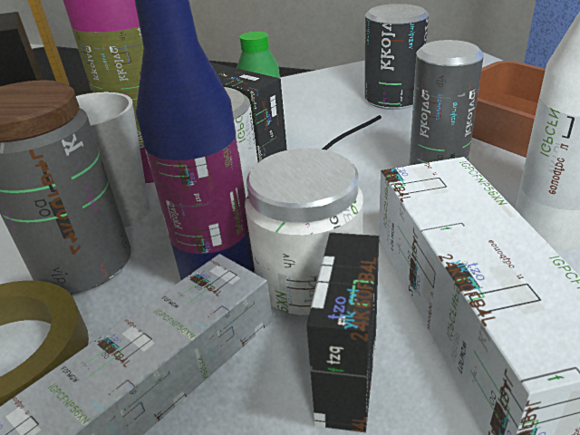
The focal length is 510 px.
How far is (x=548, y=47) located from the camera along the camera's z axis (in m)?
0.87

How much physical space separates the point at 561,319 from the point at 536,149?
0.16 metres

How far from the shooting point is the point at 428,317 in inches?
13.33

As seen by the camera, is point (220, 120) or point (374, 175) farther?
point (374, 175)

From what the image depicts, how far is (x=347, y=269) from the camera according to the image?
0.27 m

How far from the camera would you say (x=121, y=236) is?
411 millimetres

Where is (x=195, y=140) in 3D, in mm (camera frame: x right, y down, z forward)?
(-57, -47, 316)

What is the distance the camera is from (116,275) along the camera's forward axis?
16.42 inches

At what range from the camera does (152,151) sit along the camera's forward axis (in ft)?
1.08

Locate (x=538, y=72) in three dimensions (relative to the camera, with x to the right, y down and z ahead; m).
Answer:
(0.299, -0.174, 0.598)

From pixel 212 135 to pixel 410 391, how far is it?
19.8 centimetres

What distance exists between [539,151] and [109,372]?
1.060 ft

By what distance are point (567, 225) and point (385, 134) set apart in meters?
0.25

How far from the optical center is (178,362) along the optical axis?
30.1 centimetres

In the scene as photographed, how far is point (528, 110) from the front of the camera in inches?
23.65

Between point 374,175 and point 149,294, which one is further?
point 374,175
